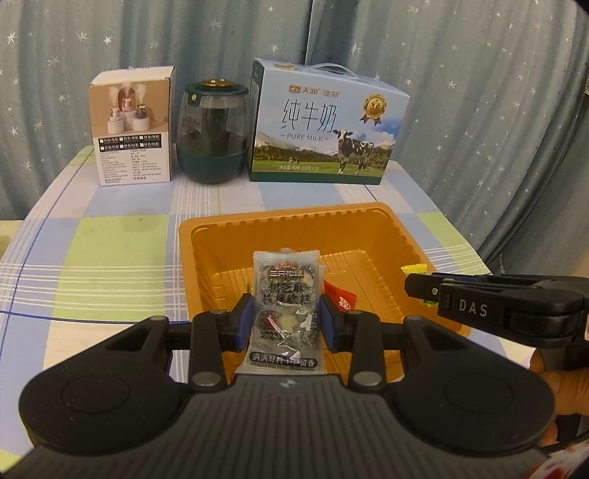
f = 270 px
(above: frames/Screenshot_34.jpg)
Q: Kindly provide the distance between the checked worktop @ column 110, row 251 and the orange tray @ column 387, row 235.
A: roughly 366 mm
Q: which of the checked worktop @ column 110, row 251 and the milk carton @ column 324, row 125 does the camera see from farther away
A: the milk carton
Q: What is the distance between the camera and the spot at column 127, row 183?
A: Roughly 409 mm.
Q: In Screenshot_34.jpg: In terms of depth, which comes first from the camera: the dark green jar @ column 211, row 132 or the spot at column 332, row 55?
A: The closer one is the dark green jar @ column 211, row 132.
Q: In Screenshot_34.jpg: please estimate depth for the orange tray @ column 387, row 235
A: The depth is 349 mm.
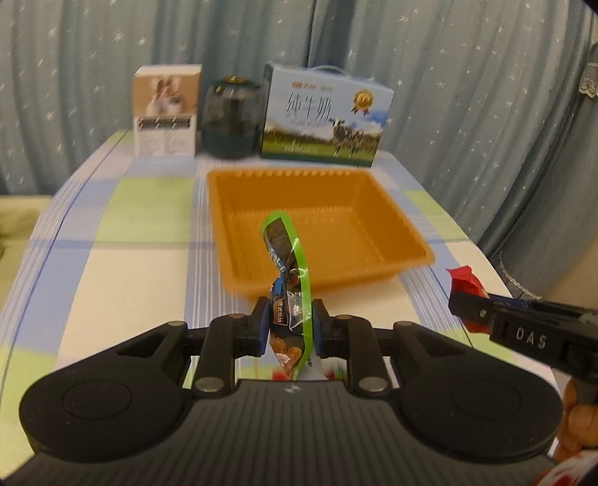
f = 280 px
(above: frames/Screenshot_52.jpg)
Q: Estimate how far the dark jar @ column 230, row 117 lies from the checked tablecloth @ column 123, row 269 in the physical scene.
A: I get 349 mm.
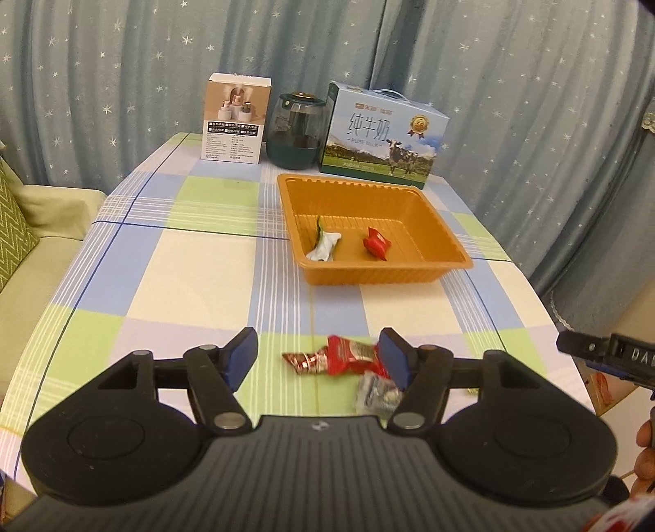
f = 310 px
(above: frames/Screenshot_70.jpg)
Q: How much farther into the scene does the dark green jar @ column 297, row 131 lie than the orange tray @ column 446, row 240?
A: 142 mm farther.
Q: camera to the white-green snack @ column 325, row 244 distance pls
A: That's 435 mm.
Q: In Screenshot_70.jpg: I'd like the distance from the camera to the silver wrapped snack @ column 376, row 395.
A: About 279 mm from the camera.
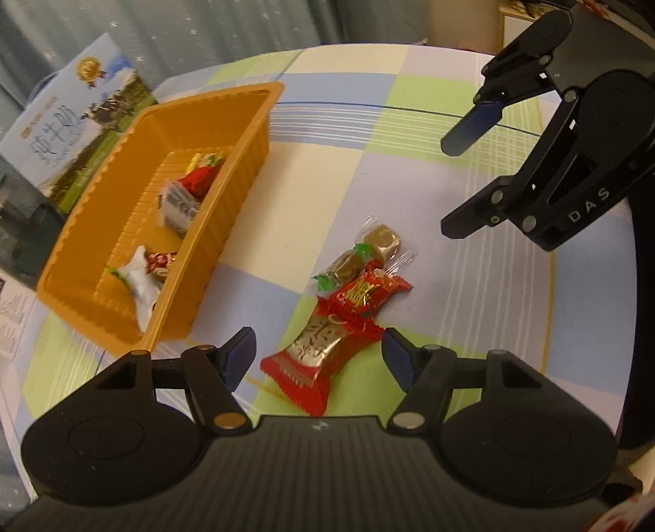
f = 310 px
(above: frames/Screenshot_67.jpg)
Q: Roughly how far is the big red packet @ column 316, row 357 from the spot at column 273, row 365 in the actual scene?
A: My estimate is 30 mm.
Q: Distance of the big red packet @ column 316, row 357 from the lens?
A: It's roughly 159 mm from the lens.
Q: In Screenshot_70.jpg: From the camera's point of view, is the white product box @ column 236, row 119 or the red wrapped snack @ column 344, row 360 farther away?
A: The white product box is more distant.
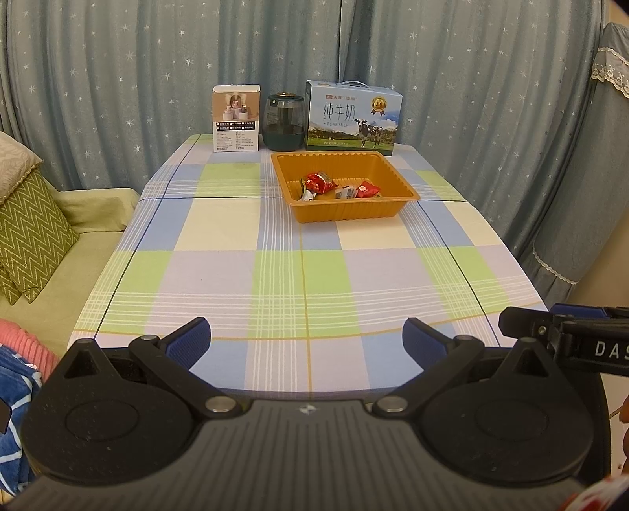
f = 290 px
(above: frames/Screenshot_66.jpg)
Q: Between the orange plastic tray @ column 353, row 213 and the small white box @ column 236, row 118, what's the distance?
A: I'd say 447 mm.
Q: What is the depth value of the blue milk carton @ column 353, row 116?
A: Roughly 777 mm from the viewpoint.
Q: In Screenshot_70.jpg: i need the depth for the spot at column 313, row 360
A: The spot at column 313, row 360 sits about 303 mm away.
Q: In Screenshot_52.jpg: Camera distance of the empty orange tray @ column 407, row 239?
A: Roughly 373 mm.
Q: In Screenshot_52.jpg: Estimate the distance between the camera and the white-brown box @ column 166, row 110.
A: Around 463 mm.
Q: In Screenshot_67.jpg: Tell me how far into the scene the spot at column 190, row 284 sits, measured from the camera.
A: Looks like 210 mm.
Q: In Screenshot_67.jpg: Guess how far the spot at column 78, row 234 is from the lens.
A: Estimated at 256 mm.
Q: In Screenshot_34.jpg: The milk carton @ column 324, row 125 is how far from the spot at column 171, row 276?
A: Roughly 333 mm in a straight line.
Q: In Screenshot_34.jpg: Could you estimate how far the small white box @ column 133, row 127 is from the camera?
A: Somewhere near 353 mm.
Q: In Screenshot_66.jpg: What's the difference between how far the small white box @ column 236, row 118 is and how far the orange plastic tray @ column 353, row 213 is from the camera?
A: It's 178 mm farther away.
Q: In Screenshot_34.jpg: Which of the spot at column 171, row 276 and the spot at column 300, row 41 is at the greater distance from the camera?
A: the spot at column 300, row 41
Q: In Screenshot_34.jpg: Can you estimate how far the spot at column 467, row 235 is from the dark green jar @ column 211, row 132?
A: Just about 1151 mm.
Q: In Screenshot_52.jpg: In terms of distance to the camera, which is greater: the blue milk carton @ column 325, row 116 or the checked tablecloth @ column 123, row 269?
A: That would be the blue milk carton.
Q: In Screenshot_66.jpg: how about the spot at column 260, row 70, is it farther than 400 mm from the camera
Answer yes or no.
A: yes
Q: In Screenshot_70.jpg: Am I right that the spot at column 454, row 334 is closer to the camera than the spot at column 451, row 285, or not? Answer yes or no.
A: yes
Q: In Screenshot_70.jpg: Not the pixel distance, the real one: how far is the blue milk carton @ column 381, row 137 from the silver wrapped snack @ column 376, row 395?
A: It's about 552 mm.
